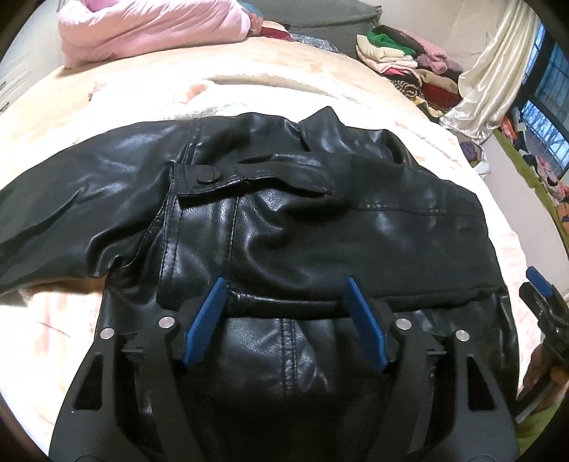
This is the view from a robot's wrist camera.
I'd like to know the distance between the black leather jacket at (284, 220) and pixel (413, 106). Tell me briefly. Roughly 978mm.
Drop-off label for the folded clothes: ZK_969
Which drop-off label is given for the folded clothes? The drop-off label for the folded clothes is ZK_969.
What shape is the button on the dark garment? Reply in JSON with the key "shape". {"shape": "round"}
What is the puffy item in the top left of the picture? It looks like a bunched-up pink quilt or blanket.
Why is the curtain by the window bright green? The curtain isn't bright green; it is a cream or off-white colour.
